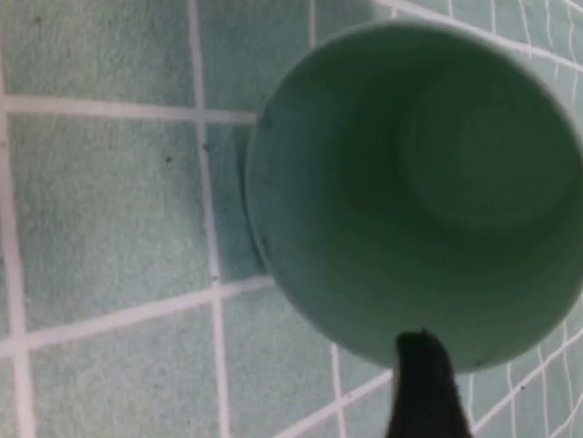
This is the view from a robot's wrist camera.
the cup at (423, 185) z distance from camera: 0.222 m.
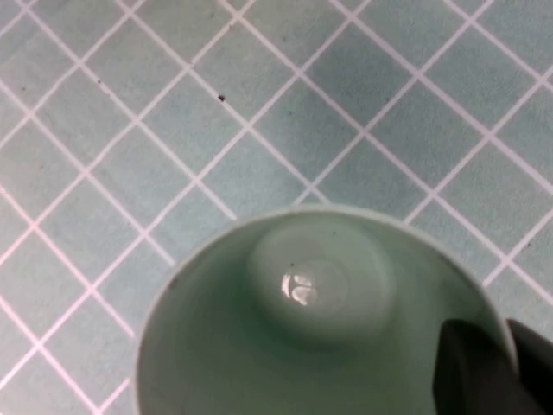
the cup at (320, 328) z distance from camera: 0.225 m.
